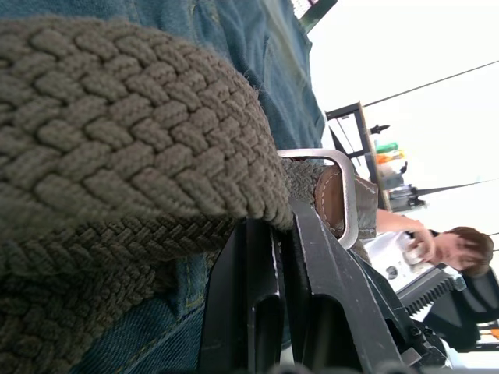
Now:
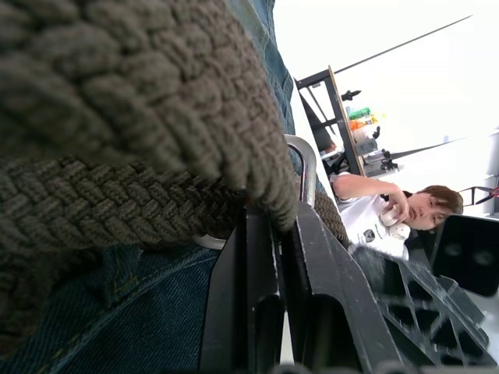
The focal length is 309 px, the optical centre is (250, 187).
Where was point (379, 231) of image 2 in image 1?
[402, 269]
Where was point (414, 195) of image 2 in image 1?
[441, 235]
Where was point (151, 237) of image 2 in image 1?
on the gripper
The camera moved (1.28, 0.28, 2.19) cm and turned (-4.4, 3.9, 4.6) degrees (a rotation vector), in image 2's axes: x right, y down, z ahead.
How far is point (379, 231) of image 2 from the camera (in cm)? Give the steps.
Same point in image 1: (402, 269)
Lens distortion: small
With the camera's turn undone = (402, 269) rotated by (4.4, -3.9, -4.6) degrees = (379, 231)
Shift in x = 379 − 379 = 0 px, too small to triangulate
Depth by eye ≈ 111.1 cm
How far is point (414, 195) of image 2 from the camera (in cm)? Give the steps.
Same point in image 1: (441, 235)
Lens distortion: small
With the camera's turn undone = (441, 235) rotated by (4.4, -3.9, -4.6) degrees = (414, 196)
Shift in y = 196 − 195 = 1 px, too small to triangulate
Depth by eye ≈ 114.2 cm
